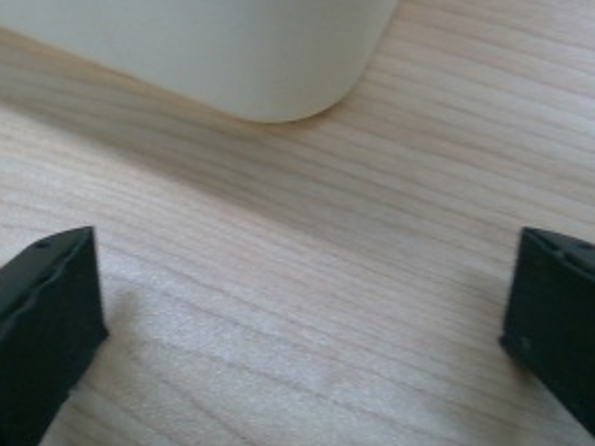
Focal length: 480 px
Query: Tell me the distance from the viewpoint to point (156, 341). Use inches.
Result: 4
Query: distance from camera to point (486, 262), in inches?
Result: 4
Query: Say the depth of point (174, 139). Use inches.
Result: 5
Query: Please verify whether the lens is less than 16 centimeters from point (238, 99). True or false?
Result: True
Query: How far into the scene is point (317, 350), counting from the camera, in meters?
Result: 0.10
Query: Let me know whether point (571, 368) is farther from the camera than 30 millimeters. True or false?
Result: True
